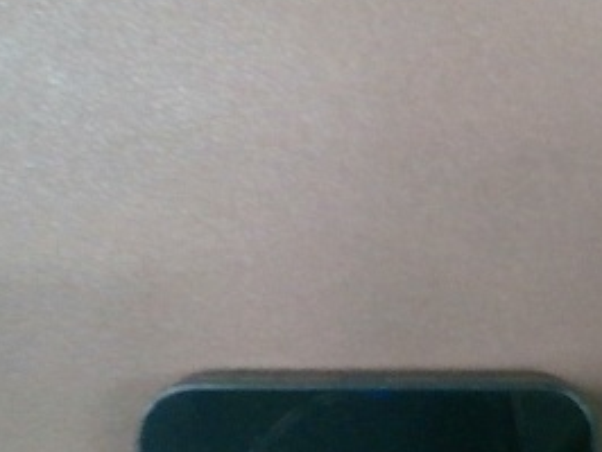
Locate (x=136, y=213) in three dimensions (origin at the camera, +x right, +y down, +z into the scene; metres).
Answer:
(-0.027, -0.002, 0.155)

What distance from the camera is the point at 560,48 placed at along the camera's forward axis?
0.147 metres

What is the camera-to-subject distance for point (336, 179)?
0.151 m

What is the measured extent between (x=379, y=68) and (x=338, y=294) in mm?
39

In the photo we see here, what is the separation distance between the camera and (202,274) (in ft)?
0.502

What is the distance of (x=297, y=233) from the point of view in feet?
0.497

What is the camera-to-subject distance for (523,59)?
0.484 feet

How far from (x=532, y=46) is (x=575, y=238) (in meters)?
0.034

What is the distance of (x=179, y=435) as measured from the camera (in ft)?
0.458

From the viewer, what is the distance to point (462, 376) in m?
0.140

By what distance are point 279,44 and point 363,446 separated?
0.069 meters

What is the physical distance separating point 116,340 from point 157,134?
0.036m

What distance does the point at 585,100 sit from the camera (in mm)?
146

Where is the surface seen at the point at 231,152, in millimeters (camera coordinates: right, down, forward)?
(-11, -12, 153)

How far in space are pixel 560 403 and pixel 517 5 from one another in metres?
0.068

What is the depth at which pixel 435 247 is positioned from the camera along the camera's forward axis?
0.148 meters

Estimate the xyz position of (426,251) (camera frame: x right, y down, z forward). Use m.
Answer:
(0.022, 0.005, 0.149)

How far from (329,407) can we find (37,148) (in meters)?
0.067
